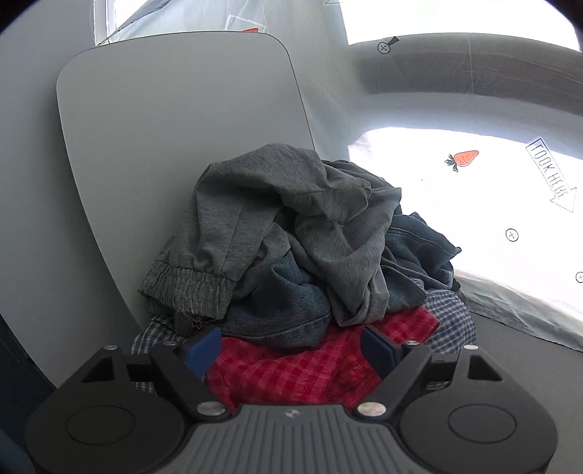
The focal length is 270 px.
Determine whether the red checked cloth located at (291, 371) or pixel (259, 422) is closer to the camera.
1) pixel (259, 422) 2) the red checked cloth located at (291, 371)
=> 1) pixel (259, 422)
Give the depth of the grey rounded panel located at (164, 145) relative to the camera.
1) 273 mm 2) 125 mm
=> 1) 273 mm
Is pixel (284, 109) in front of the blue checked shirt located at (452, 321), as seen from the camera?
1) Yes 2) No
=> 2) No
